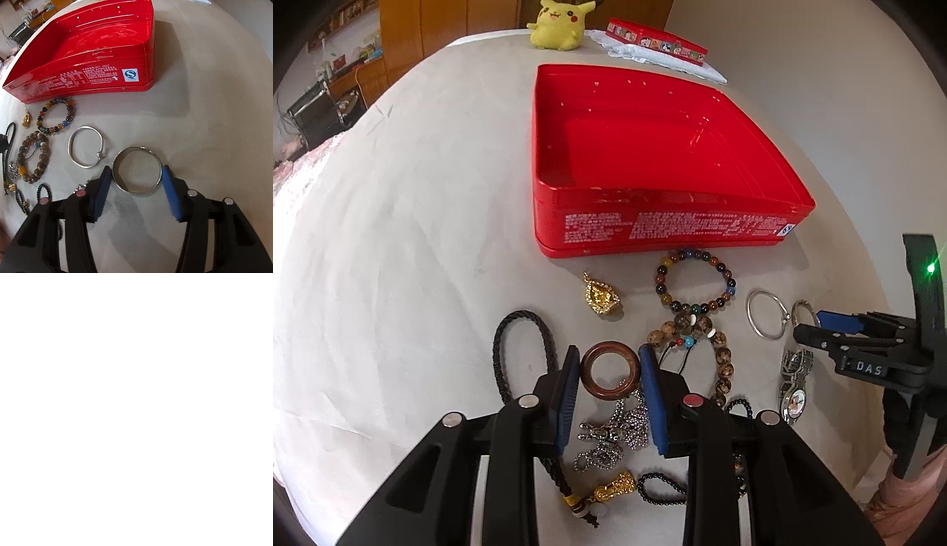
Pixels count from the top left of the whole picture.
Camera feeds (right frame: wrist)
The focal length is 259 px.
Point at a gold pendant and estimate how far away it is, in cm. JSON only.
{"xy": [601, 293], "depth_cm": 17.1}
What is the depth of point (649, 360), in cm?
10.5
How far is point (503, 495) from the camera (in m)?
0.040
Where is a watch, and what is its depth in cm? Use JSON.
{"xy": [794, 385], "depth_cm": 15.6}
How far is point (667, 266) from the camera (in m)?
0.190
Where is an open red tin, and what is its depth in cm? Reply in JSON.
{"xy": [652, 168], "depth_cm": 24.4}
